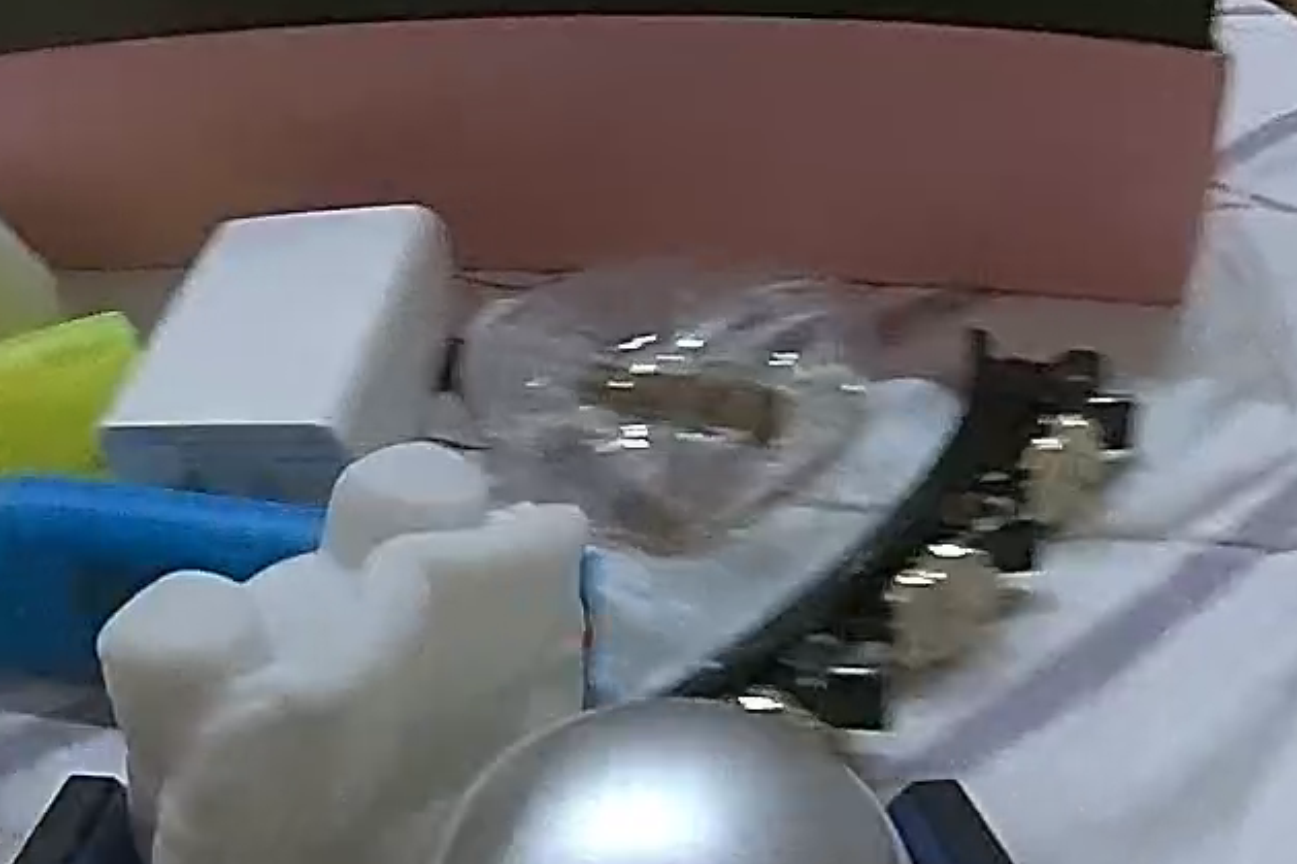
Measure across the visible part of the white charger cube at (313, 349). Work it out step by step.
Actual size ≈ 4.2 cm
Edges: (152, 331), (437, 363)
Apparent size = √((437 - 152)² + (363 - 331)²) = 287 px
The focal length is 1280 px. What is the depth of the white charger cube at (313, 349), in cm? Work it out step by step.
Distance from the camera = focal length × actual size / apparent size = 1280 × 4.2 / 287 = 18.7 cm
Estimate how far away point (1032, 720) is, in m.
0.132
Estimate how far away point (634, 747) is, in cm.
9.5
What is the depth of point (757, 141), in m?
0.189
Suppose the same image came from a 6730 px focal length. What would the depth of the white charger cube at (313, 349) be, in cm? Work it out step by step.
Distance from the camera = focal length × actual size / apparent size = 6730 × 4.2 / 287 = 98.5 cm
